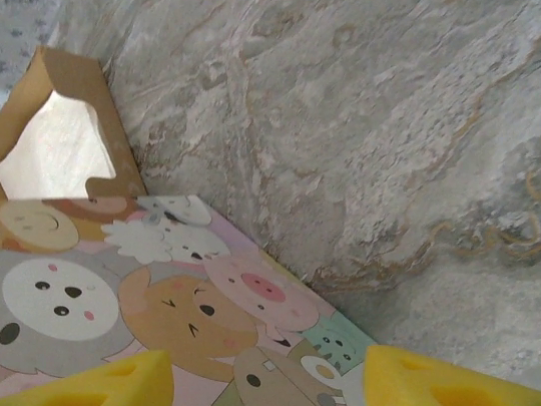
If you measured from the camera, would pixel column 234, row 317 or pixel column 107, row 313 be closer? pixel column 107, row 313
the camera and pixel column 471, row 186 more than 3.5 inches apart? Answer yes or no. Yes.
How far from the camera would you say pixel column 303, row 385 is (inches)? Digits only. 6.6
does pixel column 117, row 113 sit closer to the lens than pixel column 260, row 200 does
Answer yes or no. No.
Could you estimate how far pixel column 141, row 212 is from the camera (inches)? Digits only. 9.4
